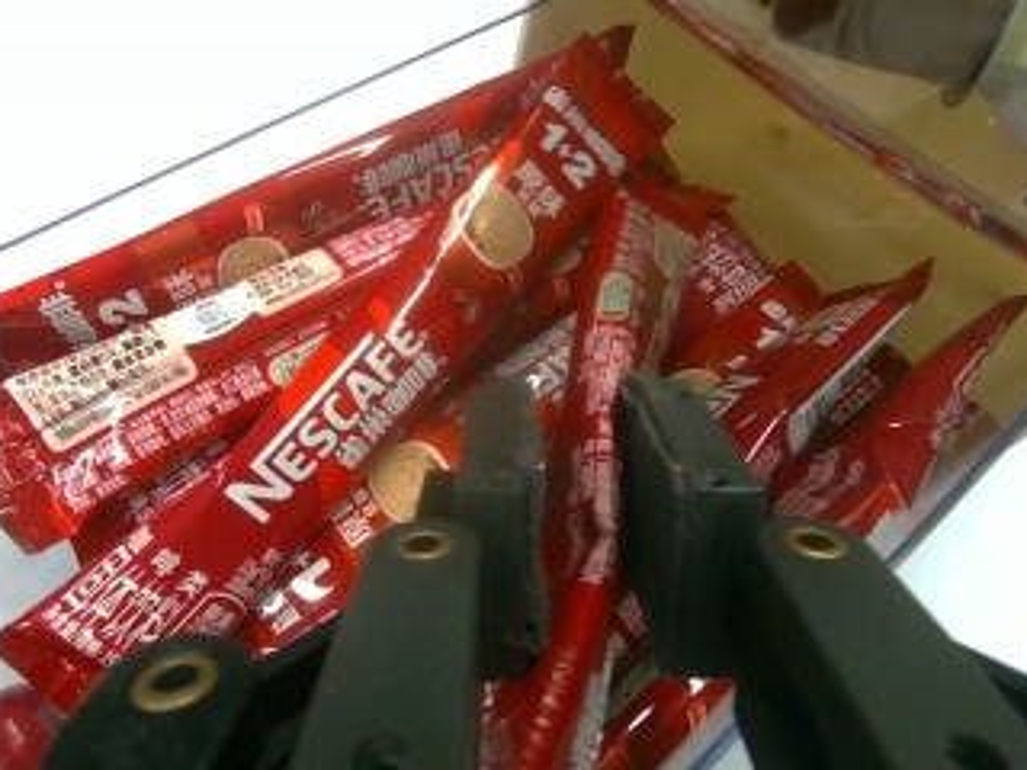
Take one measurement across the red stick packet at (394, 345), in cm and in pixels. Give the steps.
True span ≈ 14.8 cm
Endpoints: (49, 698), (639, 95)
Apparent span = √((639 − 49)² + (698 − 95)²) = 844 px
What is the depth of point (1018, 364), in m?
0.112
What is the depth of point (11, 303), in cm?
10.7
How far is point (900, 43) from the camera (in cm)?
9.3
